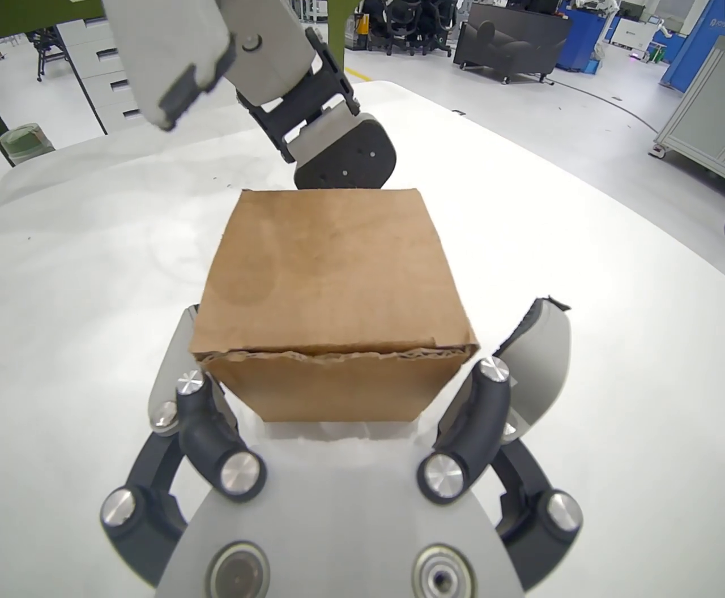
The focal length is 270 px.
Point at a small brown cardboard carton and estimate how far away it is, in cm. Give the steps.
Position in the image: (331, 310)
Edges: (200, 306), (461, 304)
Size in the image = sqrt((461 - 200)^2 + (306 - 304)^2) = 261 px
Physical size ≈ 7.8 cm
Distance from the camera = focal length * physical size / size in the image = 270 * 7.8 / 261 = 8.1 cm
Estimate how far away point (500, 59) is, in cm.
293.2
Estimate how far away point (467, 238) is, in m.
0.221
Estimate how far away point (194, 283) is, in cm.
19.5
